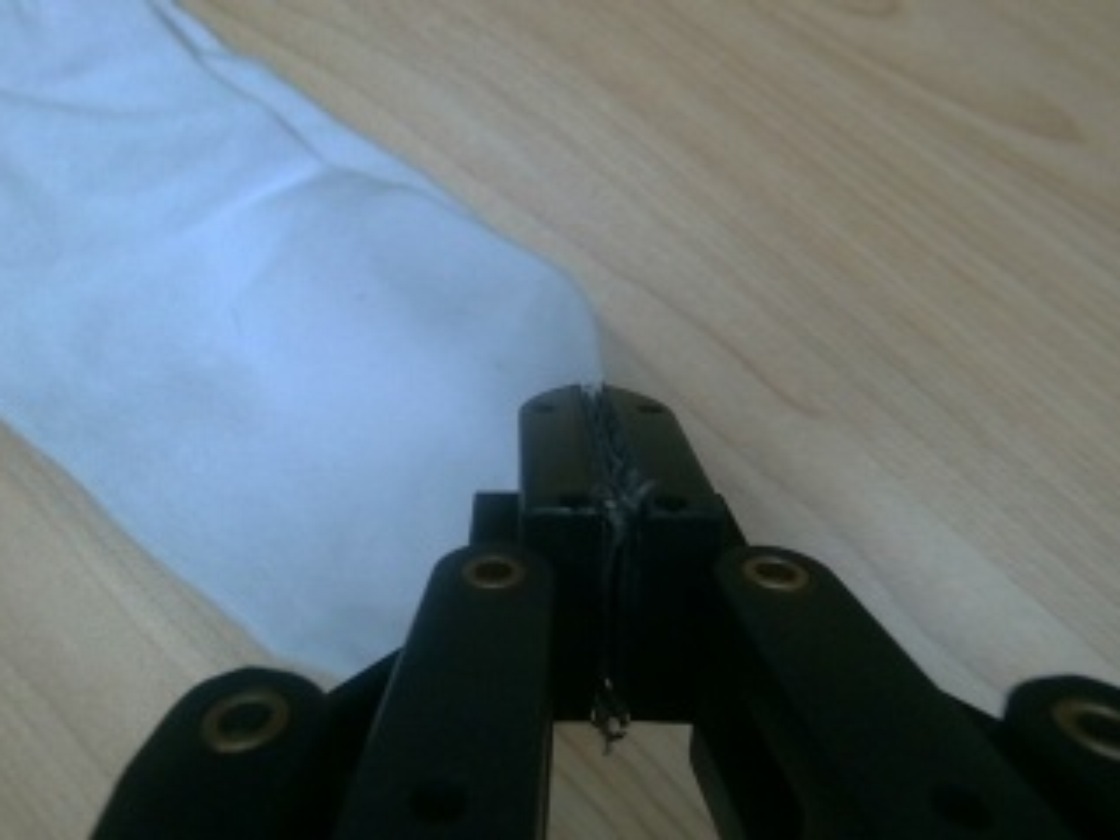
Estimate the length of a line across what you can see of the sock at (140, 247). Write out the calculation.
Real size ≈ 9.2 cm
Opposite edges: (10, 422), (270, 75)
Size in pixels = √((270 - 10)² + (422 - 75)²) = 434 px
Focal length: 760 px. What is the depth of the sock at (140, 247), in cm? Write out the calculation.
Depth = focal length · real size / size in pixels = 760 · 9.2 / 434 = 16.1 cm
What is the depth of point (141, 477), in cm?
14.5
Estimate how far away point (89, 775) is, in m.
0.131
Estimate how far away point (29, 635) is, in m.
0.137
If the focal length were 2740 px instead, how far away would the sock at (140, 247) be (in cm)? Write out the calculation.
Depth = focal length · real size / size in pixels = 2740 · 9.2 / 434 = 58.1 cm
